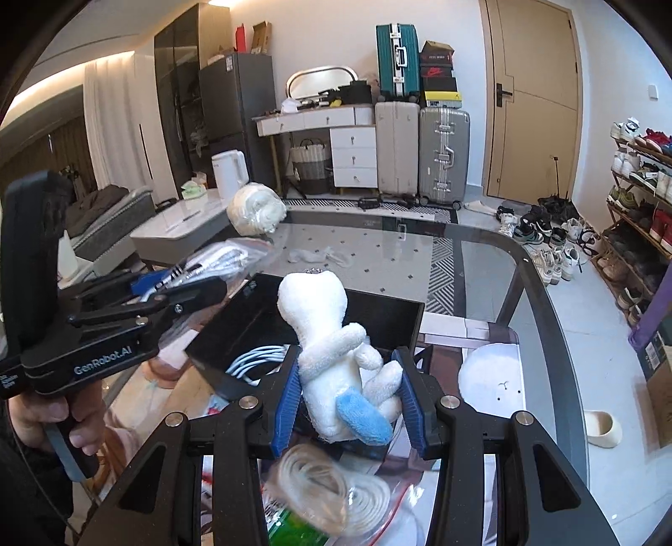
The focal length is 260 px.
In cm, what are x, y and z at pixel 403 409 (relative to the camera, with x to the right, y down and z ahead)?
(2.2, 4.8, 9.5)

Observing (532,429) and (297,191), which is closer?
(532,429)

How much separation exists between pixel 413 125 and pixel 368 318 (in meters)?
1.71

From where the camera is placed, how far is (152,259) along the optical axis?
0.99m

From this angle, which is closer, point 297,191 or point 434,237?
point 434,237

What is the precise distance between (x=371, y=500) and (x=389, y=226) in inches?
19.30

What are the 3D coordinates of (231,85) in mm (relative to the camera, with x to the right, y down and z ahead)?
(-982, -1714, 1465)

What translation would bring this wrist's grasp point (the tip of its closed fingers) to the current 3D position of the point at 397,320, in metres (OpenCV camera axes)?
(0.042, -0.010, 0.098)

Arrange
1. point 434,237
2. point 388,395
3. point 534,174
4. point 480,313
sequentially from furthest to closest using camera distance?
point 534,174
point 434,237
point 480,313
point 388,395

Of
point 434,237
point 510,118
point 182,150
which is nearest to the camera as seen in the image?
point 434,237

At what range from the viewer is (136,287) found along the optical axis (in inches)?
5.60

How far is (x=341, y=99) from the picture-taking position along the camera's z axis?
4.977ft

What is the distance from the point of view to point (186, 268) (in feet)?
0.52

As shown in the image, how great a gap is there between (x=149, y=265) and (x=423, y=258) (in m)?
1.32

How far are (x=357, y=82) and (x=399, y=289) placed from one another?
180.8 centimetres

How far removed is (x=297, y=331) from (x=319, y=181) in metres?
2.10

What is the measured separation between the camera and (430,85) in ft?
4.26

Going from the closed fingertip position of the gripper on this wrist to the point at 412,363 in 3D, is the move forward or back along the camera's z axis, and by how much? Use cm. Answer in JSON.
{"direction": "back", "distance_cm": 2.7}

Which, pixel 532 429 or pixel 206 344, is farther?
pixel 206 344

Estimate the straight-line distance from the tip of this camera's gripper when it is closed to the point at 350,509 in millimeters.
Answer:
116

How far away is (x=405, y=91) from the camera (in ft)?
4.38

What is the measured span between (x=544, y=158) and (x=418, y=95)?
4.125 ft

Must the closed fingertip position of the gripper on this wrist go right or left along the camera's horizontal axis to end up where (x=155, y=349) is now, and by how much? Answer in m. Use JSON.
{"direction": "left", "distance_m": 0.094}

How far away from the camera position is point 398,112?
1.41 meters

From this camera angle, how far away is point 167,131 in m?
1.91

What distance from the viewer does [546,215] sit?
4.679ft

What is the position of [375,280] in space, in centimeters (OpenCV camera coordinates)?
(3.9, -1.5, 38.3)
